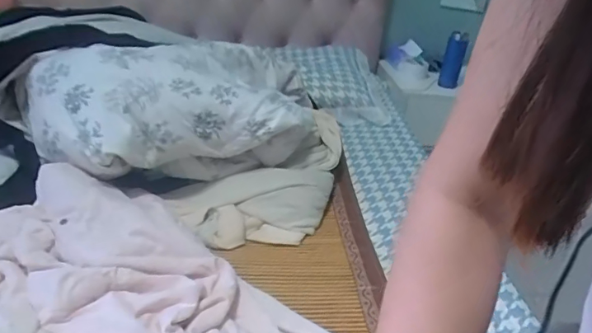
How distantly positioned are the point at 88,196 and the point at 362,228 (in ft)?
1.60

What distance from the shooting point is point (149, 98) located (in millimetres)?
811

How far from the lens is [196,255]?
2.267ft

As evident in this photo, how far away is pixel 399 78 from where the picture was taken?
1.55 meters

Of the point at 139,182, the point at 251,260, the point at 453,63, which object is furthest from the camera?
the point at 453,63

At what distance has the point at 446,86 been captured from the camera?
1639 mm

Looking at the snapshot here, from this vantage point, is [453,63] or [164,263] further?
[453,63]

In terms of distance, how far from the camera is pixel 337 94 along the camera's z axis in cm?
132.3

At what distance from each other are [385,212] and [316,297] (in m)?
0.28

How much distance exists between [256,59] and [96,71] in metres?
0.38

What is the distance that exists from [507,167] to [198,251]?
502mm

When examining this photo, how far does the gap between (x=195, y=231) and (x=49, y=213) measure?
23.0 cm

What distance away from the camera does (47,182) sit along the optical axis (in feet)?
2.60

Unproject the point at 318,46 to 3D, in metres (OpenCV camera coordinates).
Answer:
(0.078, -0.412, 1.607)

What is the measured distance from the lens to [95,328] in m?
0.58

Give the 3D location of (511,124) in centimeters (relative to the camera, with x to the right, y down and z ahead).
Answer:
(14.3, -2.8, 31.1)

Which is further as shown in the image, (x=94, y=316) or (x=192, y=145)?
(x=192, y=145)

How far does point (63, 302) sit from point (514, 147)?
0.56m

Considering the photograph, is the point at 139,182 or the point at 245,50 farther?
the point at 245,50

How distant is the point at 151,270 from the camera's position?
2.128ft

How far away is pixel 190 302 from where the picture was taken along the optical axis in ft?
2.00

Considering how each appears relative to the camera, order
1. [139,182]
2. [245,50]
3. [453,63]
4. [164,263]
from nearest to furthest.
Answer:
[164,263] < [139,182] < [245,50] < [453,63]

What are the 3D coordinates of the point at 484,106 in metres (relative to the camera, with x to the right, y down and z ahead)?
(0.127, -0.040, 0.315)
